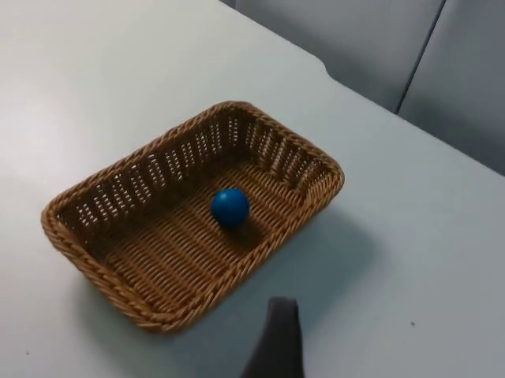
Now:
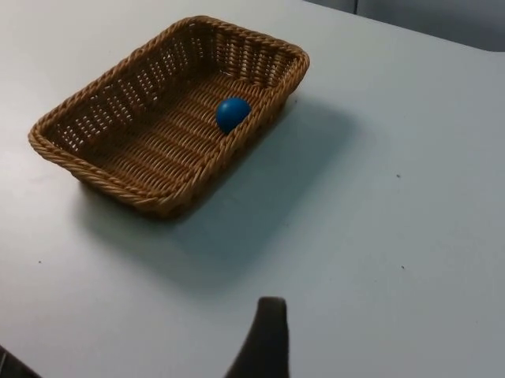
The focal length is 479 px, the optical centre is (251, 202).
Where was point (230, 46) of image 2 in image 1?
[267, 138]
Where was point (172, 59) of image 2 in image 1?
[205, 140]
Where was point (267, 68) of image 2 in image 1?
[299, 170]
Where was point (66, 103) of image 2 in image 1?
[88, 181]
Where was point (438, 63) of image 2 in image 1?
[473, 193]
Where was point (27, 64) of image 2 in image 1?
[57, 106]
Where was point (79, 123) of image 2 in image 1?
[97, 201]
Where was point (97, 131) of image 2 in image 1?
[114, 209]
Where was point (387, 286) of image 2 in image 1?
out of view
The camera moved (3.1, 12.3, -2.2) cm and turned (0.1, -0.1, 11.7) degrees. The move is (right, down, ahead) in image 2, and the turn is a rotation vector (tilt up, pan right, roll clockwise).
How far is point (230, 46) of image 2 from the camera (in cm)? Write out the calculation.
Same point in image 1: (267, 138)
Lens distortion: small
With the camera's turn undone = (267, 138) rotated by (-0.1, 0.1, -11.7) degrees = (255, 137)
Shift in y = 137 - 46 = 91 px
Pixels from centre = 137 - 202 = -65 px
Depth = (focal length * move down - pixels from centre * move ahead) / shift = (479 * 12.3 - (-65) * (-2.2)) / 91 = (5891.7 - 143) / 91 = 5748.7 / 91 = 63.2 cm
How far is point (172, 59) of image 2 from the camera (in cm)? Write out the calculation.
Same point in image 1: (205, 140)
Lens distortion: small
With the camera's turn undone = (205, 140) rotated by (-0.1, 0.1, -11.7) degrees = (194, 151)
Shift in y = 151 - 59 = 92 px
Pixels from centre = 151 - 202 = -51 px
Depth = (focal length * move down - pixels from centre * move ahead) / shift = (479 * 12.3 - (-51) * (-2.2)) / 92 = (5891.7 - 112.2) / 92 = 5779.5 / 92 = 62.8 cm
